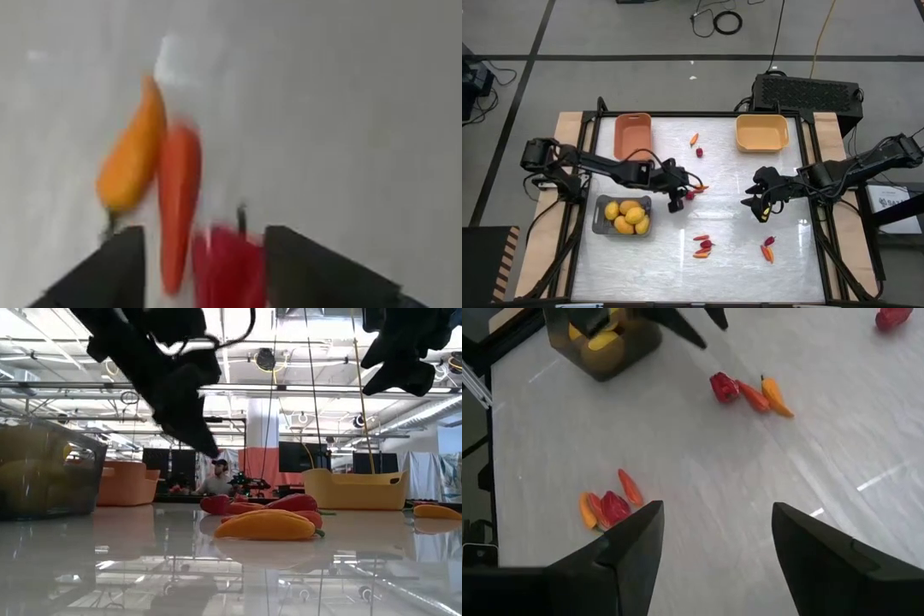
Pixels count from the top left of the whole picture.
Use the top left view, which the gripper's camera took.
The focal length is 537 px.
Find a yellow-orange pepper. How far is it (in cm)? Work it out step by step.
Location: (133, 154)
Edges: (109, 211), (162, 97)
Span in pixels = √((162 − 109)² + (211 − 97)²) = 126 px
True span ≈ 4.6 cm
Distance from the camera = focal length × true span / span in pixels = 537 × 4.6 / 126 = 19.6 cm
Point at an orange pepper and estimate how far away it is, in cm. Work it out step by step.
Location: (178, 200)
Edges: (178, 121), (178, 290)
Span in pixels = 290 − 121 = 169 px
True span ≈ 5.8 cm
Distance from the camera = focal length × true span / span in pixels = 537 × 5.8 / 169 = 18.4 cm
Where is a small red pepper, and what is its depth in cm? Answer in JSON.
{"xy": [228, 287], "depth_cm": 15.8}
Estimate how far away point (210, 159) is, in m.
0.193
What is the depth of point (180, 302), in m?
0.176
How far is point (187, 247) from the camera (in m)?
0.180
